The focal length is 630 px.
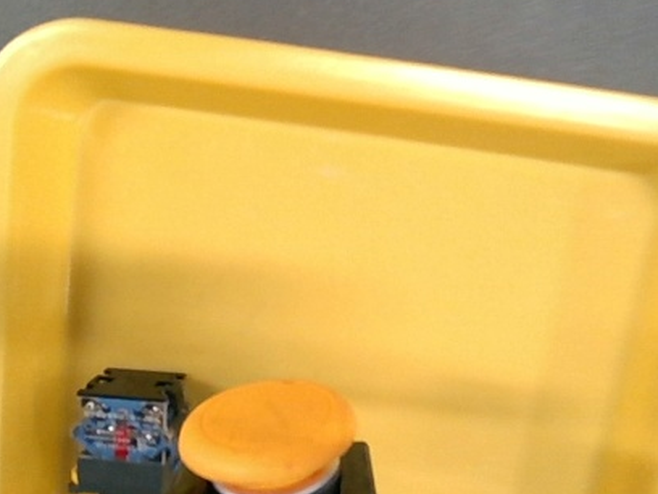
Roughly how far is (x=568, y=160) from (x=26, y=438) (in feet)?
0.749

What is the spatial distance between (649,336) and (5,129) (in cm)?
24.1

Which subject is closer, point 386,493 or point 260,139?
point 260,139

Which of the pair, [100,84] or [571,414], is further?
[571,414]

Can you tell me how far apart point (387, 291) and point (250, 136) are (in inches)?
3.09

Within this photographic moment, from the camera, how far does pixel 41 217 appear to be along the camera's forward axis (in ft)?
0.726

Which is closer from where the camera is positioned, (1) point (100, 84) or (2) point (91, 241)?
(1) point (100, 84)

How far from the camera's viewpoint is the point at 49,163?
0.721ft

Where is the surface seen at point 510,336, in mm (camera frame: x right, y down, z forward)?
(70, 35, 244)

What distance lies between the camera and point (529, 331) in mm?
243

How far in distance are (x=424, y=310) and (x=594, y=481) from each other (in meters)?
0.100

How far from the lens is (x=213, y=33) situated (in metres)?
0.232

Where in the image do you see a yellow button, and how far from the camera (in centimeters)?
(265, 443), 13.1 centimeters

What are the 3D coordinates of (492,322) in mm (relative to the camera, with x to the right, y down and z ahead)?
(63, 29, 243)

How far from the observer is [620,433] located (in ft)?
0.804

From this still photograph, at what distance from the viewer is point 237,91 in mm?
209

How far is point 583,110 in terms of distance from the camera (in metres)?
0.202

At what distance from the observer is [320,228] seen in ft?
0.782
